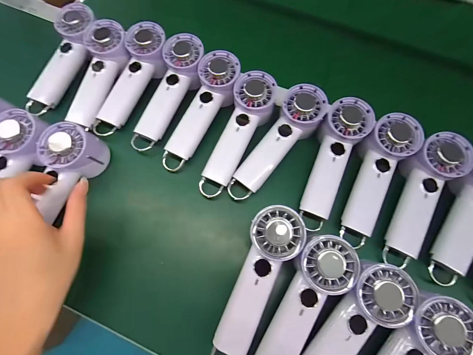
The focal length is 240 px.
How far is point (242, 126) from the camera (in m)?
0.342
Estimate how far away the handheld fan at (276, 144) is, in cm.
35.1
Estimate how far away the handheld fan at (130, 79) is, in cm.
38.7
